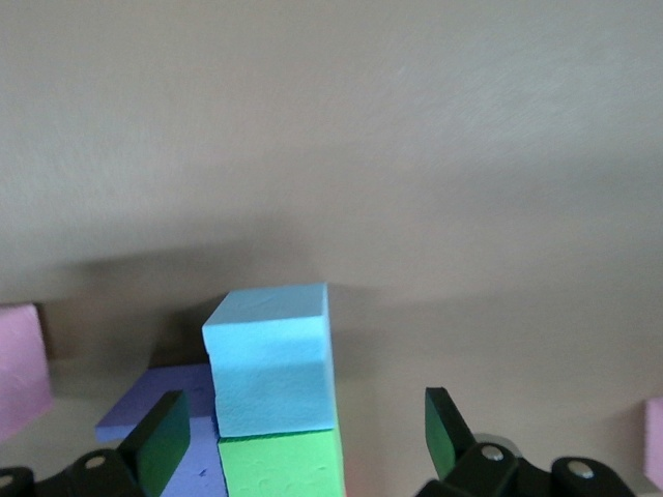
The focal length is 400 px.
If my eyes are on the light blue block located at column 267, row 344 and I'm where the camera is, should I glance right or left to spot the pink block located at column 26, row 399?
left
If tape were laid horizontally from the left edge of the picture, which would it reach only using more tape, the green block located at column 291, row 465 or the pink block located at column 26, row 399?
the green block
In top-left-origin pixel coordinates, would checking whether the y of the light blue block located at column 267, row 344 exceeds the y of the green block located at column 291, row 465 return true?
no
